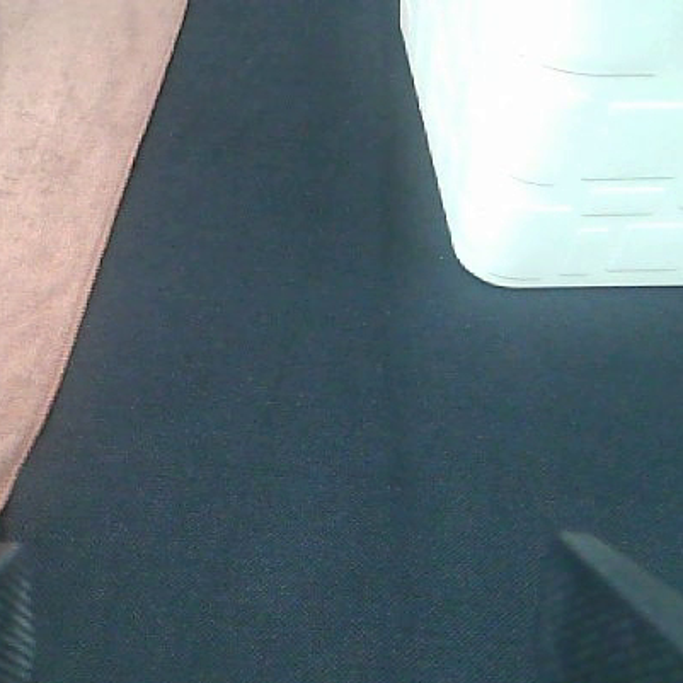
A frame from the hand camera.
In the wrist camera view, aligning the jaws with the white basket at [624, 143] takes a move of 0.160 m right and 0.034 m up.
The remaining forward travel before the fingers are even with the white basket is 0.293 m.
